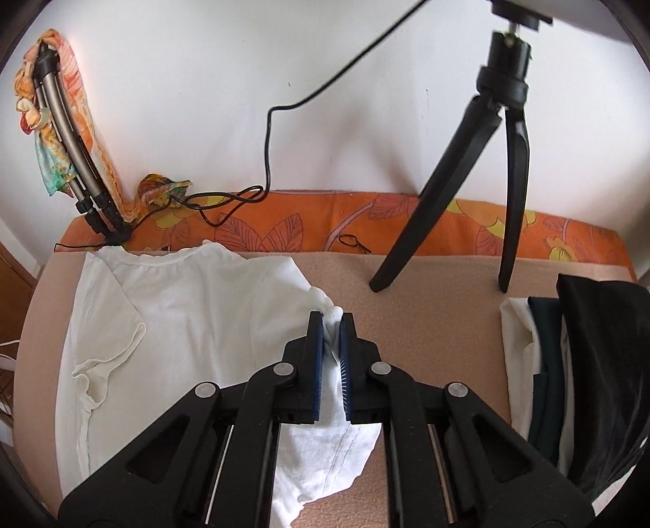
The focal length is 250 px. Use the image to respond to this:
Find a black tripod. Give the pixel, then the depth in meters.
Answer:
(455,183), 0.135 meters

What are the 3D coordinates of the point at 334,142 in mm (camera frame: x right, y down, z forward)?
(8, -116, 233)

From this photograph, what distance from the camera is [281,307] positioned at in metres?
0.152

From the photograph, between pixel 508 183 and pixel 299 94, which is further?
pixel 299 94

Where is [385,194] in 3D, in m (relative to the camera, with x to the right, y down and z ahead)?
(0.067, -0.072, 0.274)

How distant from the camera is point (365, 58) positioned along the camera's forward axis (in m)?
0.155

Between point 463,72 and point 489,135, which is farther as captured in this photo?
point 463,72

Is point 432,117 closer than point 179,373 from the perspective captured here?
No

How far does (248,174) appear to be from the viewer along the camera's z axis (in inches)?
10.75

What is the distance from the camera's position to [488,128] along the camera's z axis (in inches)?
4.23

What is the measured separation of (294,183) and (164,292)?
18.7 centimetres

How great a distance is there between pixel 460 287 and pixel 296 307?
0.143 meters

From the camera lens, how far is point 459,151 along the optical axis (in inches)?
4.83

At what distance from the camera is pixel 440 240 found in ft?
0.759

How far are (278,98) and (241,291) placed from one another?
0.177 m

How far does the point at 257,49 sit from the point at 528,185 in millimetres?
342

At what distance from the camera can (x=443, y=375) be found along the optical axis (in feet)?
0.514

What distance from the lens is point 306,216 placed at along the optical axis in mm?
259
